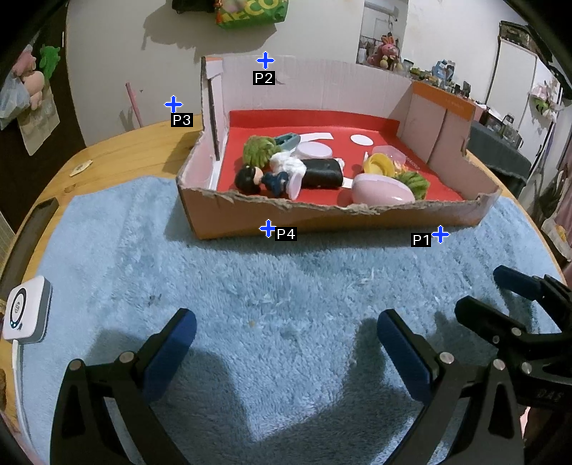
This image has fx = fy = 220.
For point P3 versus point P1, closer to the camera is point P1.
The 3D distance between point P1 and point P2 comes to 278mm.
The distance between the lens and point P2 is 203mm.
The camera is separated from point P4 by 133mm.
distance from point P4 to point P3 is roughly 1256mm
